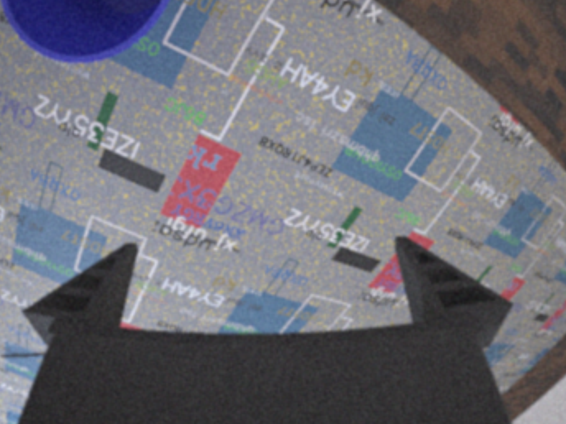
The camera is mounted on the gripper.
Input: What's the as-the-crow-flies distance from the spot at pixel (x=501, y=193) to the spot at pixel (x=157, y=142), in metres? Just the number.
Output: 0.33
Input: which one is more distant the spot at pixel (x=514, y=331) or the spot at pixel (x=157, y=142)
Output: spot at pixel (x=514, y=331)
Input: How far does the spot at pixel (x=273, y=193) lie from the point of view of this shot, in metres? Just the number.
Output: 0.30
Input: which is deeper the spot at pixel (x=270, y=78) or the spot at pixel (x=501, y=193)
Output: spot at pixel (x=501, y=193)
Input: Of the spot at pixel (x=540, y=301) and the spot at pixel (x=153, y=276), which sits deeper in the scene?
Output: spot at pixel (x=540, y=301)
